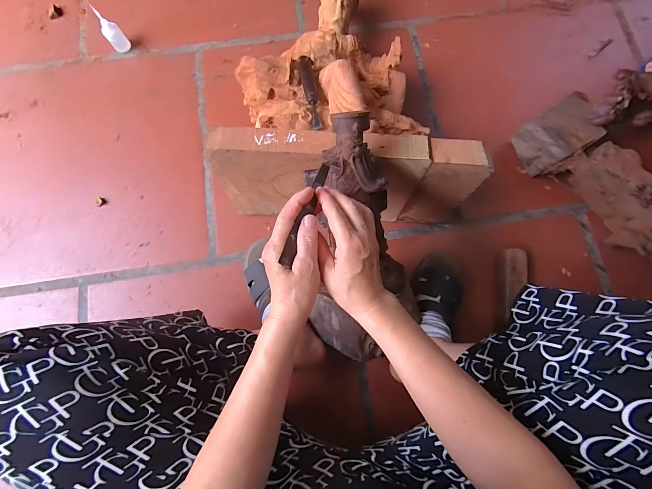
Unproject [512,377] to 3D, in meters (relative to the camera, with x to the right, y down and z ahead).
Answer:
(0.222, 0.159, 0.378)

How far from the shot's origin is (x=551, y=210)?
673 millimetres

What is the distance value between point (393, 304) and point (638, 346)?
223 millimetres

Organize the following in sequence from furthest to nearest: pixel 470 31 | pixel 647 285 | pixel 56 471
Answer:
pixel 470 31 > pixel 647 285 > pixel 56 471

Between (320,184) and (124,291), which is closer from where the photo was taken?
(320,184)

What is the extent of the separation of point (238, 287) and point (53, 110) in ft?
1.935

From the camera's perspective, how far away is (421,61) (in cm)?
75.8

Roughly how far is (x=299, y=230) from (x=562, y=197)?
25.19 inches

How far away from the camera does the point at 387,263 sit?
1.560ft

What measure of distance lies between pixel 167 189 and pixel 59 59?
0.437 meters

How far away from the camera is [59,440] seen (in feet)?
0.990

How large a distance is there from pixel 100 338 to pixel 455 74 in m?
0.855

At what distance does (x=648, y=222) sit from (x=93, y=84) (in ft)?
3.871

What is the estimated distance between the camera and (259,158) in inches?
18.13

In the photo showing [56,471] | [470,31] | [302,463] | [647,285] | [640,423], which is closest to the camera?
[640,423]

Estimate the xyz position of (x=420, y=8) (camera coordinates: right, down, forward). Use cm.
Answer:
(23.6, -58.8, 78.9)

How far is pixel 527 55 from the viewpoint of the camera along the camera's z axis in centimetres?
72.8

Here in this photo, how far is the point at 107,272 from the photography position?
0.640m

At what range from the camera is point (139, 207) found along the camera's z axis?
2.189ft

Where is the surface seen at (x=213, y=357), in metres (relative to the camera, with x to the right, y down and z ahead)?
(-0.152, 0.152, 0.425)

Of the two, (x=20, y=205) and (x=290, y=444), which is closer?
(x=290, y=444)

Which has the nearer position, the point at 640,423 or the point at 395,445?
the point at 640,423

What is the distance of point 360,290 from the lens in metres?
0.333
